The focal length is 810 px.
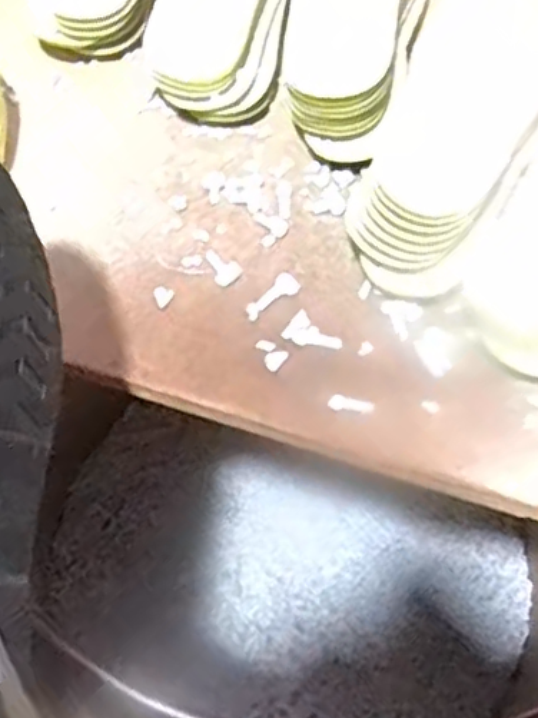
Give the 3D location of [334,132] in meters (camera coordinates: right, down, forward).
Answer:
(0.041, -0.142, 0.500)

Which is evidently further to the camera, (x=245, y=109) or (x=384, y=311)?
(x=245, y=109)

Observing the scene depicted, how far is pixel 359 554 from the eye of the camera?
2.879ft

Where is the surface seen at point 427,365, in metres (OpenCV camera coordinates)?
(0.089, 0.003, 0.457)

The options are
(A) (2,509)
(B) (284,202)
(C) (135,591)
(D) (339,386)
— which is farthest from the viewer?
(C) (135,591)

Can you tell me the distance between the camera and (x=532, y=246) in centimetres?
48.4

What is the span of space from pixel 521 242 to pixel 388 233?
0.09 metres

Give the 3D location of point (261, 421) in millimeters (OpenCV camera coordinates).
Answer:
(-4, 34, 442)

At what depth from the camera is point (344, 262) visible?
492 mm

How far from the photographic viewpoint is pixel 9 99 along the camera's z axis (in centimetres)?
54.5

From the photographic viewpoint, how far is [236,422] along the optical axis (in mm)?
444

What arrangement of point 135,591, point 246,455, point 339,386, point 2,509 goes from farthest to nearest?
point 246,455, point 135,591, point 339,386, point 2,509

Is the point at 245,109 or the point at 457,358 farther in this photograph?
the point at 245,109

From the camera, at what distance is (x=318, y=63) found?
551mm

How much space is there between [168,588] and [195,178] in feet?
1.45

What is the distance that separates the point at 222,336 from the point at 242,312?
2.0cm

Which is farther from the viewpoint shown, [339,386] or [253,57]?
[253,57]

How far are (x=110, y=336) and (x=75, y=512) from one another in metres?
0.49

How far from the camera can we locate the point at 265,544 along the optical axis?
0.84 meters

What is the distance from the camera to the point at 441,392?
449mm

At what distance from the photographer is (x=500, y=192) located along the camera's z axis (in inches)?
19.45

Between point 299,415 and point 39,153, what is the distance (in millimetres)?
257

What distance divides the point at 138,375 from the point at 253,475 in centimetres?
47.4
